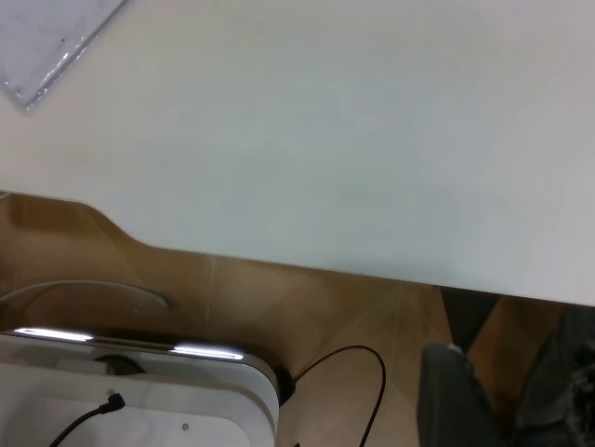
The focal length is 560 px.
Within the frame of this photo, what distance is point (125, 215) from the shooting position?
1.338 ft

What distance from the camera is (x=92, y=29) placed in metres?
0.408

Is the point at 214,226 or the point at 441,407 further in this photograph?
the point at 214,226

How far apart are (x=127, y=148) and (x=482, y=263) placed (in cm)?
27.1

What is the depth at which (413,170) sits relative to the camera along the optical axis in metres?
0.414

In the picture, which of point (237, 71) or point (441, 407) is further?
point (237, 71)

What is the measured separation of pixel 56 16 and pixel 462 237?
333mm

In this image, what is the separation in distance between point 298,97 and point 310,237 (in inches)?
4.03

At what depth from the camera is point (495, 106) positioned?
16.40 inches

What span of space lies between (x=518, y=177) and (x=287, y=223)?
0.172 meters

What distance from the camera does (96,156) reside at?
1.340 ft

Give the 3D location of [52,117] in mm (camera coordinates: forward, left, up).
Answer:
(408, 171, 79)

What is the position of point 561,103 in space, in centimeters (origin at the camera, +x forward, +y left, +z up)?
(41.8, -19.6, 9.1)

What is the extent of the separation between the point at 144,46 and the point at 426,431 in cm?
36.7

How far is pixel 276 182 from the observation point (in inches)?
16.21

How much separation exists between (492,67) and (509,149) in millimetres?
61

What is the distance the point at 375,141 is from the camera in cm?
41.4

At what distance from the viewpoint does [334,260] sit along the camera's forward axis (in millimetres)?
412

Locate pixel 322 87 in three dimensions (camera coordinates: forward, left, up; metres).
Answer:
(0.414, -0.022, 0.103)

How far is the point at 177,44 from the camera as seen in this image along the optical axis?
0.412m

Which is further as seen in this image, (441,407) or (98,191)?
(98,191)
